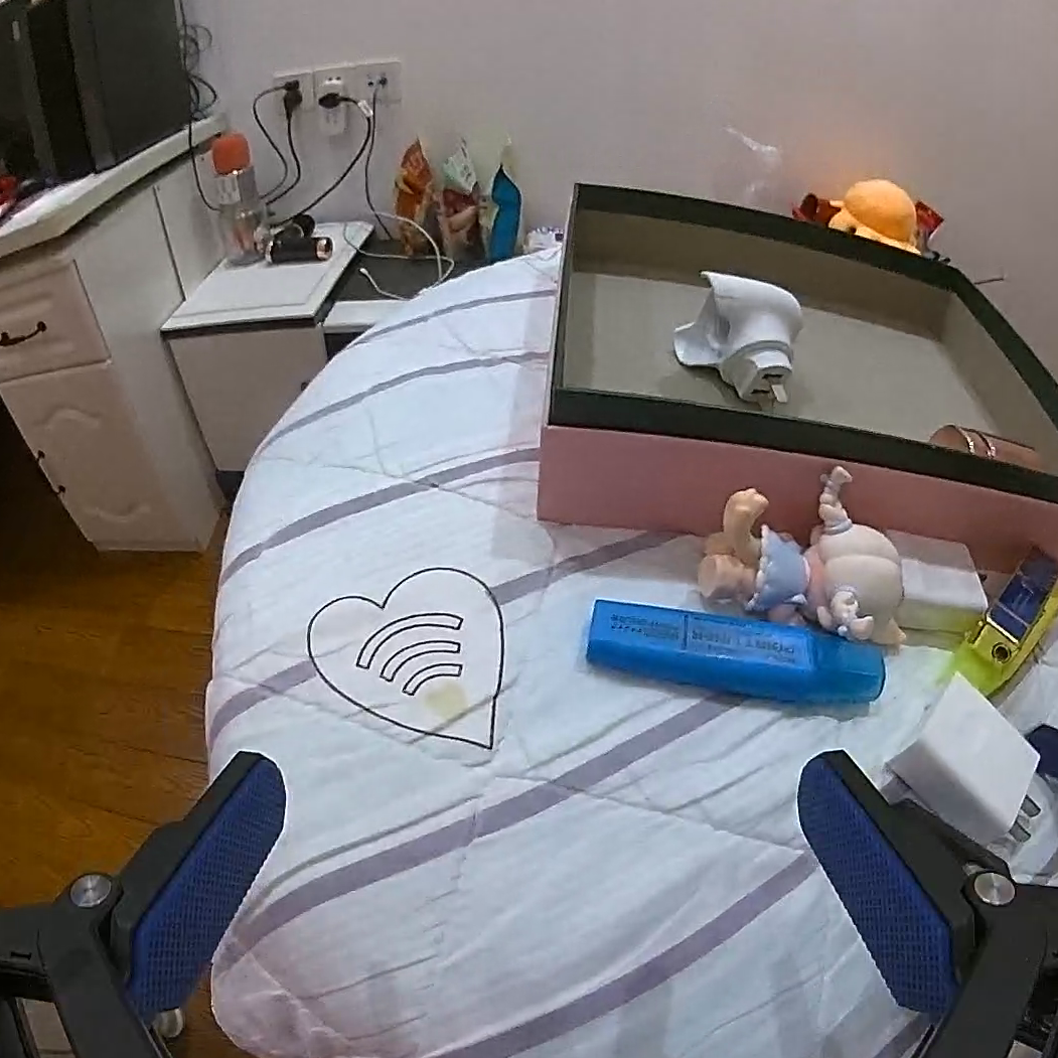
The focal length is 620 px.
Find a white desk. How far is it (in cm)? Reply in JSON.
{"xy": [38, 319], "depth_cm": 65.3}
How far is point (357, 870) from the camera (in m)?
0.155
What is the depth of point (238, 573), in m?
0.217
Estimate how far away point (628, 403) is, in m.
0.197
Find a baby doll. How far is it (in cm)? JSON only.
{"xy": [803, 576], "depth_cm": 20.2}
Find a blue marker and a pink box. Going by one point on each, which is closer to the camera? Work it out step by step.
Blue marker: pixel (738, 651), depth: about 19.0 cm
Pink box: pixel (763, 480), depth: about 21.1 cm
Depths: 19.0 < 21.1
Closer to the camera: blue marker
